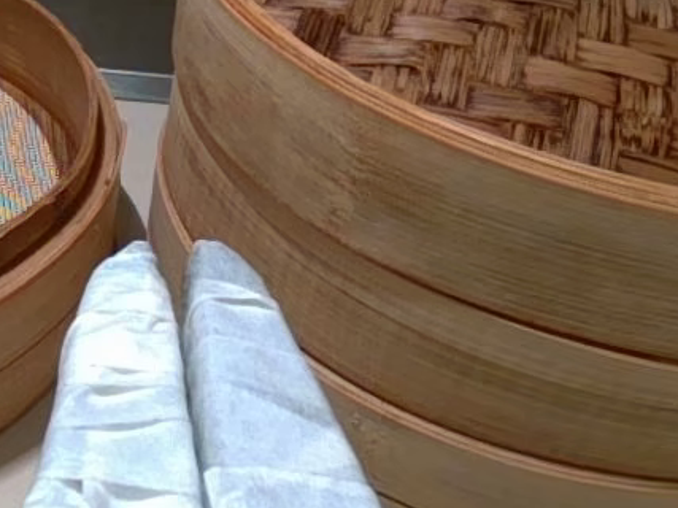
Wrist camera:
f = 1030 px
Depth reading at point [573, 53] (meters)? Its depth is about 0.38 meters.
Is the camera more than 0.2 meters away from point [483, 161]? yep
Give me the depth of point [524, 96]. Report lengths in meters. It's 0.36 meters away.
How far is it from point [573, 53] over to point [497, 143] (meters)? About 0.13 meters, straight-line.
